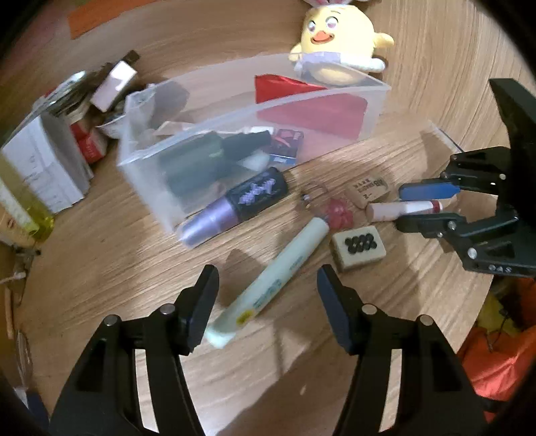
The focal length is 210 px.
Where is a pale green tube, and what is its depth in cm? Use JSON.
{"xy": [268, 282], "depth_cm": 11.7}
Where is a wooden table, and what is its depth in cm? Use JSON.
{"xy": [101, 262], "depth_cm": 14.1}
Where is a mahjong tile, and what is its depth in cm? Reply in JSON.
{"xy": [358, 248], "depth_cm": 12.5}
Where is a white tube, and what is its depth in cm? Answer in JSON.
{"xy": [395, 210], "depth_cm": 14.4}
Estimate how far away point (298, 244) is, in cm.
13.1
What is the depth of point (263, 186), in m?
0.146
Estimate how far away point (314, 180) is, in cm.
18.3
